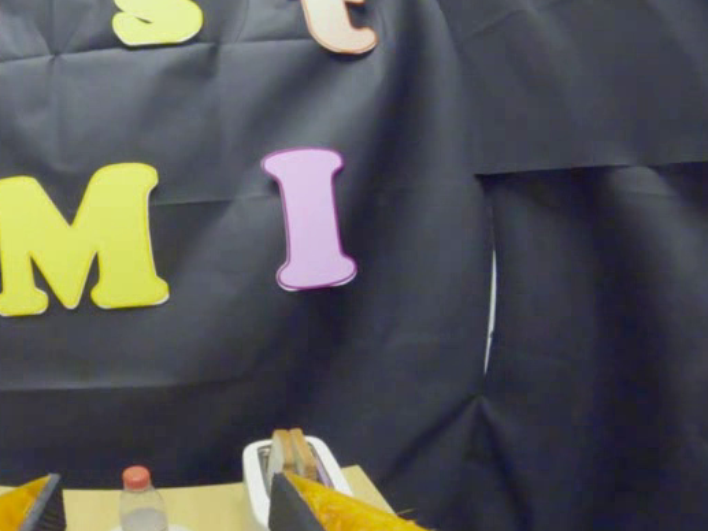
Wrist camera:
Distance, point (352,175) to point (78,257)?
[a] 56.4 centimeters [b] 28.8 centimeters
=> a
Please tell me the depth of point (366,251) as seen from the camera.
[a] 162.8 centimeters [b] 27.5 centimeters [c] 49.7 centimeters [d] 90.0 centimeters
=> d
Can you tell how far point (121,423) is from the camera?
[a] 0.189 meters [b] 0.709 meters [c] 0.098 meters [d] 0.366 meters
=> b
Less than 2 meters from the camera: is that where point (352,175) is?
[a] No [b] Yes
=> b
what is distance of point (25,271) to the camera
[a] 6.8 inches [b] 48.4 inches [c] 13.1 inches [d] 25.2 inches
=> d
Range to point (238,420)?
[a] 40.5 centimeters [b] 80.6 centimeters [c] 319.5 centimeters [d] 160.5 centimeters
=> b
